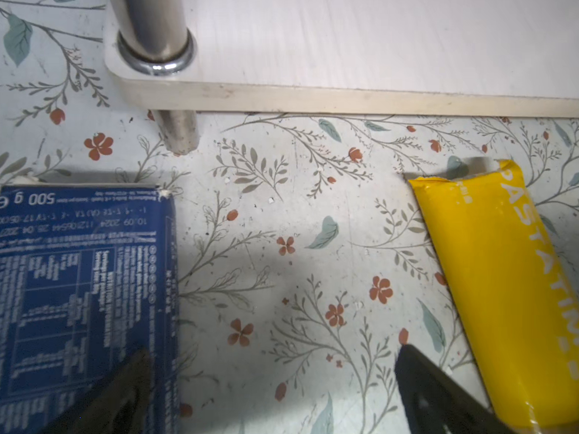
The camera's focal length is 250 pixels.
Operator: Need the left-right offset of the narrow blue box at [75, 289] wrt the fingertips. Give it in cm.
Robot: left 8.0cm
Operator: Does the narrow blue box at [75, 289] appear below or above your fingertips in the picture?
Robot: above
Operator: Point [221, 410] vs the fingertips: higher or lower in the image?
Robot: lower
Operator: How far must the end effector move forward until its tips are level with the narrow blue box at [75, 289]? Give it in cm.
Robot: 1.5cm
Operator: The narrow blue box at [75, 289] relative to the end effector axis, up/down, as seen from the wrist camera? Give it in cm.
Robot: up 1.9cm
